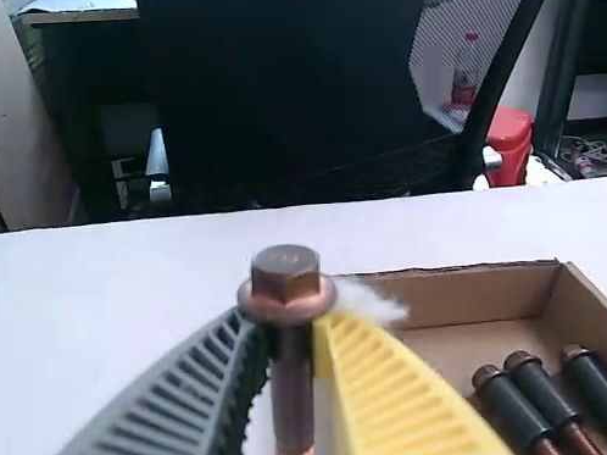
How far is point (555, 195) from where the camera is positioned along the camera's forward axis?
53.4 centimetres

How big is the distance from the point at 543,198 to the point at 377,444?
499mm

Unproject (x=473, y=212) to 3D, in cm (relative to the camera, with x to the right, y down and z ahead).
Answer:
(15.9, -1.4, 51.2)

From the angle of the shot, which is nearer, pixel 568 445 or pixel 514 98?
pixel 568 445

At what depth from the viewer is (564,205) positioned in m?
0.516

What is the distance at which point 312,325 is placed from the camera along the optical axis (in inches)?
4.77

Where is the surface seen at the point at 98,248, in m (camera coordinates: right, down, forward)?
(-0.182, 0.018, 0.490)

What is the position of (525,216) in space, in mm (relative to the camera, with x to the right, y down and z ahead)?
(202, -10, 501)

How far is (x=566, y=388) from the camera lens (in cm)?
32.4

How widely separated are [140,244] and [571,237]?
372 millimetres

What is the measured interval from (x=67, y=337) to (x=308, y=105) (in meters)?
0.410

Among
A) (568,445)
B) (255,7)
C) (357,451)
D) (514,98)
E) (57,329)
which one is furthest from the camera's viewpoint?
(514,98)

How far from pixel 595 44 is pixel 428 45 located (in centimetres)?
182.3

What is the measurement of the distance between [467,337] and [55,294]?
310 mm

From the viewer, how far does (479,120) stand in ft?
2.401

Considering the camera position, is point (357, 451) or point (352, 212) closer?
point (357, 451)

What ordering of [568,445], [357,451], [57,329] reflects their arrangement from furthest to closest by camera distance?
[57,329]
[568,445]
[357,451]

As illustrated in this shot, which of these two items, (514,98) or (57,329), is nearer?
(57,329)

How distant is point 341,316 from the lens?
4.63 inches

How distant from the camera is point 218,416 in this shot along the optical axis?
0.093 m

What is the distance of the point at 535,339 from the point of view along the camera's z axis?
35.7cm

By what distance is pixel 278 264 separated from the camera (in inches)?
4.93
